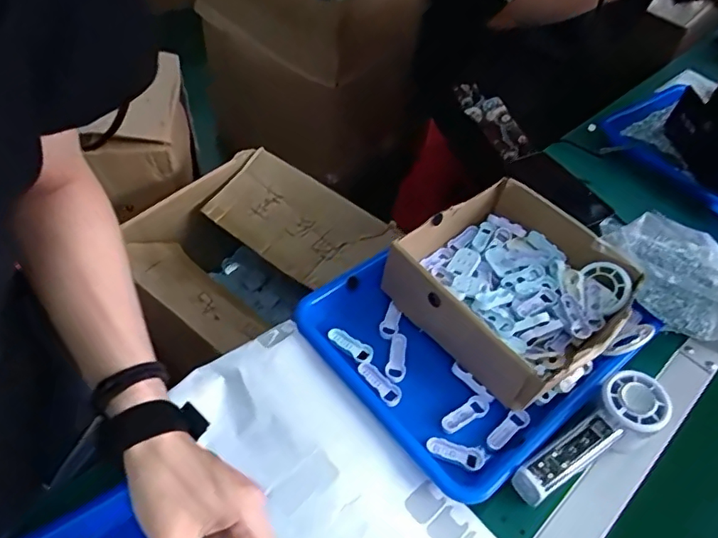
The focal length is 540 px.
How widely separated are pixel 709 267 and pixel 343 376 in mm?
384

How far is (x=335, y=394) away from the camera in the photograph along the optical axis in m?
0.52

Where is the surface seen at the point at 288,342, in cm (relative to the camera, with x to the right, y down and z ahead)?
(-7.1, 7.4, 54.7)

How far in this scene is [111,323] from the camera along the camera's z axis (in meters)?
0.35

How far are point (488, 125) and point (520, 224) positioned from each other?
0.47 metres

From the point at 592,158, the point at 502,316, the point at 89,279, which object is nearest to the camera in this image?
the point at 89,279

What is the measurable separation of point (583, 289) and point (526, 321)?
8.1cm

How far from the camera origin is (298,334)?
54.8 cm

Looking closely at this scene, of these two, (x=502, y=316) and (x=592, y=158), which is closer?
(x=502, y=316)

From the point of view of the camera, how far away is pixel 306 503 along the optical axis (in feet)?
1.47

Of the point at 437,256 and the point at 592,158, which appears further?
the point at 592,158

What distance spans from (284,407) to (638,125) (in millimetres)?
778

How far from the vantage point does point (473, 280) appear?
1.976 feet

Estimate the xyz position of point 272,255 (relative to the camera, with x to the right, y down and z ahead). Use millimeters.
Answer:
(-156, -24, 981)

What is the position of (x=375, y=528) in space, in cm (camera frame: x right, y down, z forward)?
(1.4, 21.3, 44.7)

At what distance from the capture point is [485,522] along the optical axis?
0.47 meters

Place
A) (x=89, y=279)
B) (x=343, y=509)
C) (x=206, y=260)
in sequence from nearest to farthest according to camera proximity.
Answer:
1. (x=89, y=279)
2. (x=343, y=509)
3. (x=206, y=260)

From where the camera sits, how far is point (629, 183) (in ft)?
2.60

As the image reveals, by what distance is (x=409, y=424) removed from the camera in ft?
1.65

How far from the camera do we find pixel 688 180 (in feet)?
2.56

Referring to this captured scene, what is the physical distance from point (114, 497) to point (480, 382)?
335 mm

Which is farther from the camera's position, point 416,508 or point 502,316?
point 502,316
